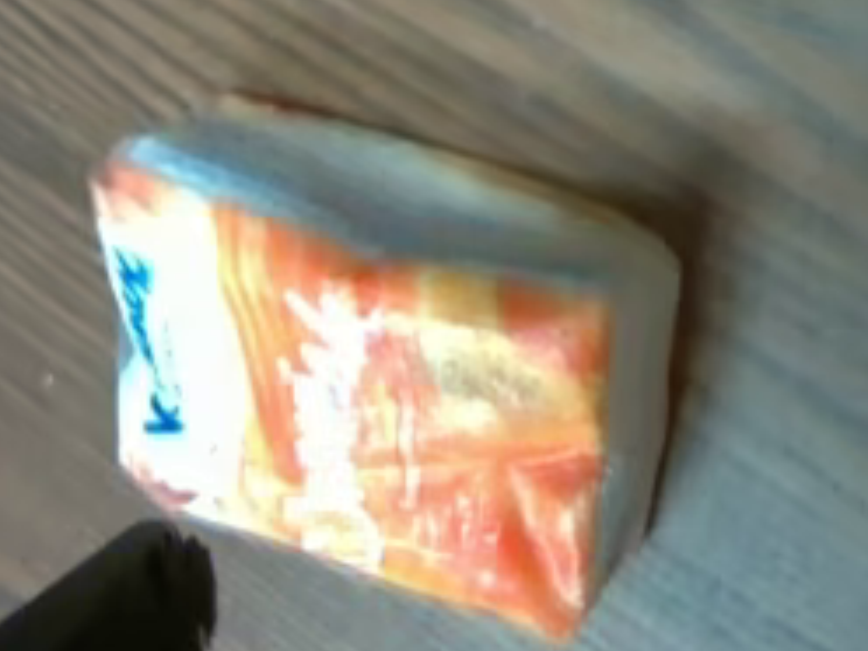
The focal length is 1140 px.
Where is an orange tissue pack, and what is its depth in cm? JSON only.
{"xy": [393, 316], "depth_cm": 13.1}
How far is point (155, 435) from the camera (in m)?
0.151
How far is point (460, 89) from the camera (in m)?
0.153
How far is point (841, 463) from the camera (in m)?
0.145
